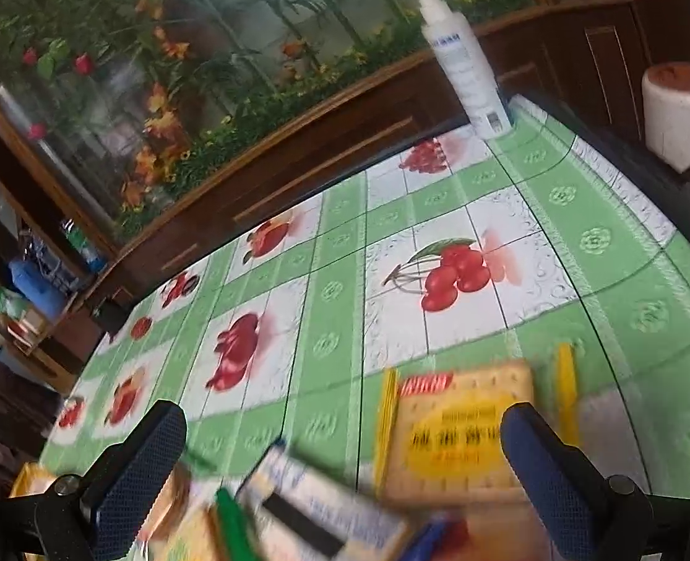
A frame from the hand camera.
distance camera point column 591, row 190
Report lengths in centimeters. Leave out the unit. 22.5
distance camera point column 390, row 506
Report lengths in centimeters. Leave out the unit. 14.8
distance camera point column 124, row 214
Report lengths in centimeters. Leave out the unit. 131.9
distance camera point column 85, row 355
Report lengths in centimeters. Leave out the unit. 151.1
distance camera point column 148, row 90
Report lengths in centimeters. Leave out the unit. 100.9
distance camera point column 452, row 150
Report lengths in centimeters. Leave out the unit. 38.1
